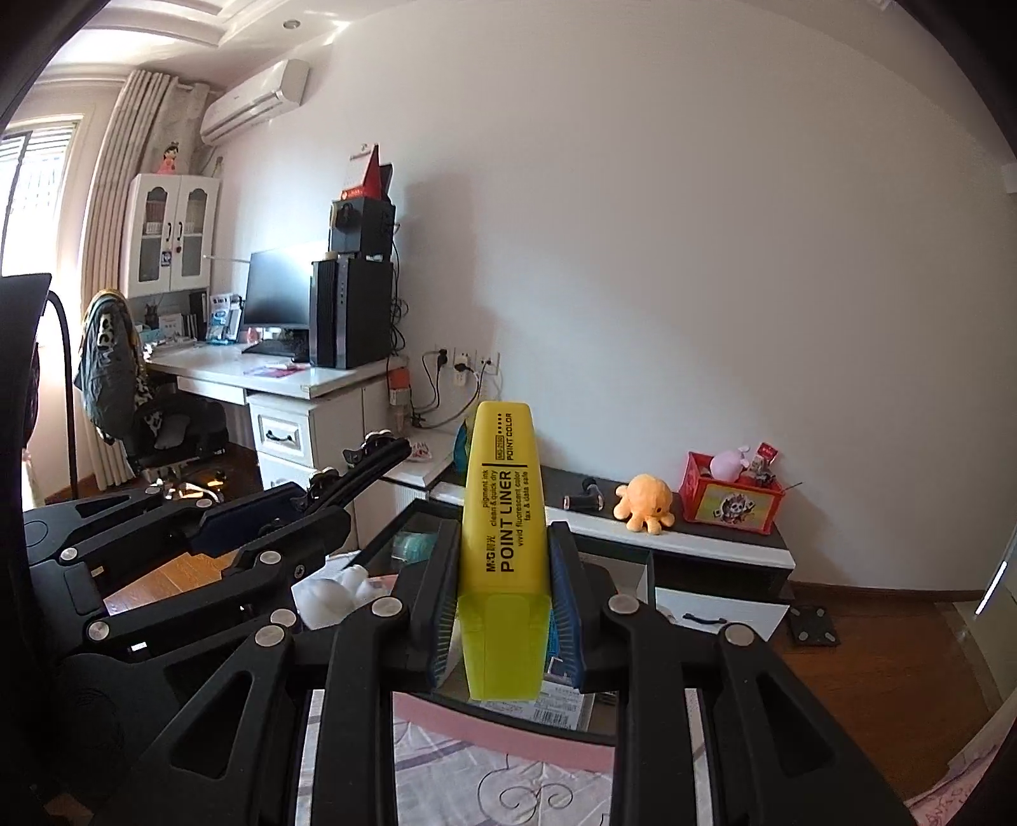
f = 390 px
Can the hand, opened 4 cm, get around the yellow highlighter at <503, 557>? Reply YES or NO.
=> YES.
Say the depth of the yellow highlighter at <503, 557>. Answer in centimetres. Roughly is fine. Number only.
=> 11
